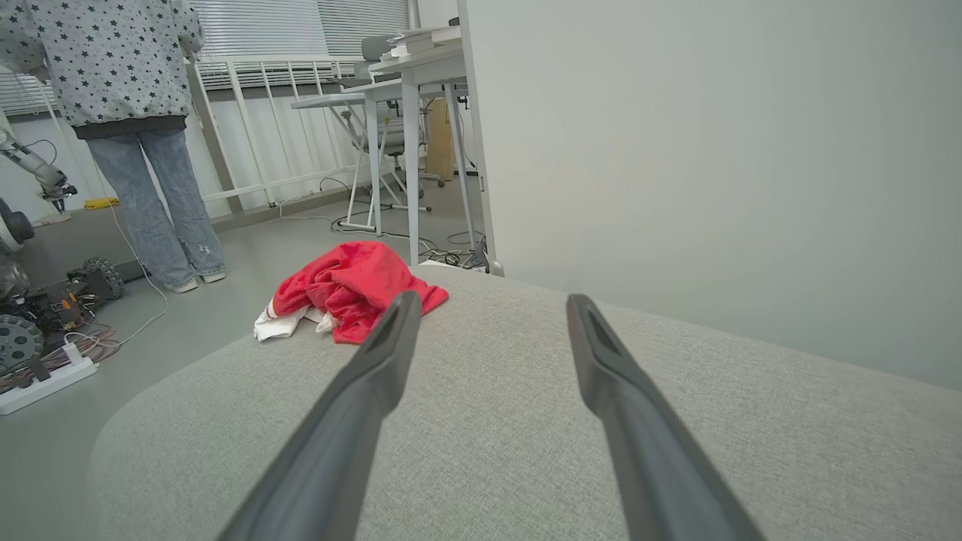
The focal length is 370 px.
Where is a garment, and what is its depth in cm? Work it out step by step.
Position in the image: (178, 246)
Opposite edges: (134, 134), (183, 284)
Size in the image = √((183 − 134)² + (284 − 134)²) = 158 px
Actual size ≈ 68.7 cm
Depth = focal length × actual size / size in the image = 370 × 68.7 / 158 = 160.9 cm
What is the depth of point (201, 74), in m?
2.38
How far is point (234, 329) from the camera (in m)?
1.37
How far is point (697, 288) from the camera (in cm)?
60.2
